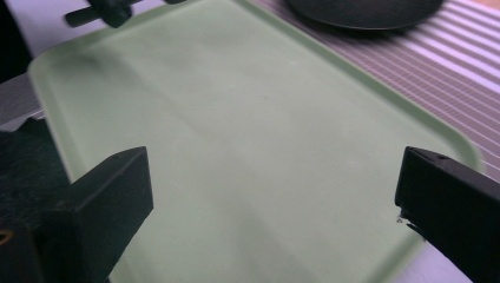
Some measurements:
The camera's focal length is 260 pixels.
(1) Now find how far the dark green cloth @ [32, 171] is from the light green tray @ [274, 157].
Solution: My estimate is 20.3 centimeters.
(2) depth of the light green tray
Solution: Around 21.3 centimeters.
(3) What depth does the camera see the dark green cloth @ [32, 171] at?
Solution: 21.3 centimeters, roughly.
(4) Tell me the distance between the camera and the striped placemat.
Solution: Approximately 27.1 centimeters.
